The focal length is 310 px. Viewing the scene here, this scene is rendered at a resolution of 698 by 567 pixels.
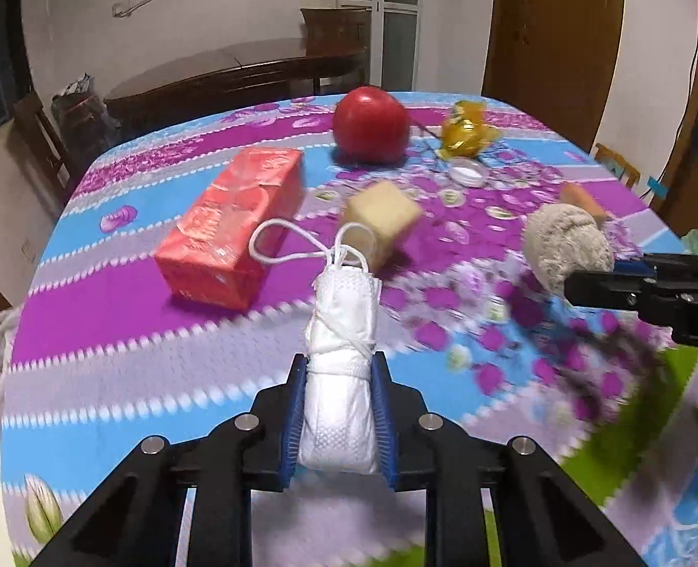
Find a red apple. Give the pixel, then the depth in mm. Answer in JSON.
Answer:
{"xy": [369, 126], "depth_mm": 247}

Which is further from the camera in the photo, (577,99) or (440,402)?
(577,99)

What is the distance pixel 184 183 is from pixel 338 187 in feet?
0.495

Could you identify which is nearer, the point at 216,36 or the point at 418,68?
the point at 216,36

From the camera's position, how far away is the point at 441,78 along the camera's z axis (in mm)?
1934

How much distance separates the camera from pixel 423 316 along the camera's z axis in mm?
168

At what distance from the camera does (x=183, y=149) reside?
31.6cm

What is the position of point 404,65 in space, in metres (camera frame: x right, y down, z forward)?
(0.442, -1.664, 1.927)

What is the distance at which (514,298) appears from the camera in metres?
0.179

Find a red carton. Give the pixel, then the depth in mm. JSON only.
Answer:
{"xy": [232, 225], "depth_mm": 163}

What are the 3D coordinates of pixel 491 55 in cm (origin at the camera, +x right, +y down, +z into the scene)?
(91.3, -142.8, 141.7)

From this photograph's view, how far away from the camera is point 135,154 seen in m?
0.322

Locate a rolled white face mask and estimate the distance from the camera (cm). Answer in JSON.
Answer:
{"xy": [339, 321], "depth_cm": 11.1}

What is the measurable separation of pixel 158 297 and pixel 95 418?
0.088 metres

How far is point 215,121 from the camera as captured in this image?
375 mm

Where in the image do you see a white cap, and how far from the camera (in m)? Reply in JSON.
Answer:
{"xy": [467, 171], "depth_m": 0.280}

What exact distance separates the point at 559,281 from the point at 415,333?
84mm

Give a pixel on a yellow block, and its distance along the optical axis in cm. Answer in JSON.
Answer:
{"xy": [380, 220], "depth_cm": 16.3}

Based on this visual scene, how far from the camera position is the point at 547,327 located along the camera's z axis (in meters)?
0.165

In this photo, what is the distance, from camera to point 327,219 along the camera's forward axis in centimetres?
22.4

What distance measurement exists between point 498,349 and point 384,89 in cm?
244.2

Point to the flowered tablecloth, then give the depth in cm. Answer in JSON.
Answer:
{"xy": [134, 342], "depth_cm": 14.9}

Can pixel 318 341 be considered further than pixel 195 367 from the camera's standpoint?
No
